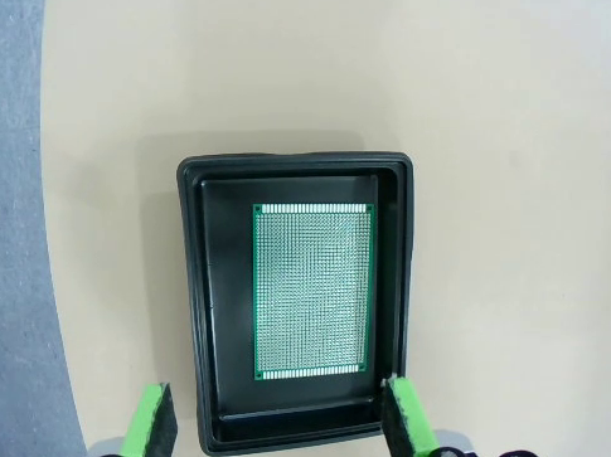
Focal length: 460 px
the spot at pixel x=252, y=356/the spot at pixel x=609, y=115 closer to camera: spot at pixel x=252, y=356
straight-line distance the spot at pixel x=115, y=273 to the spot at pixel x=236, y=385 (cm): 11.1
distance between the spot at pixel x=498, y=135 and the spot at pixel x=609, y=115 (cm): 13.9
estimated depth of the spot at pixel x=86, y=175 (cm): 25.7
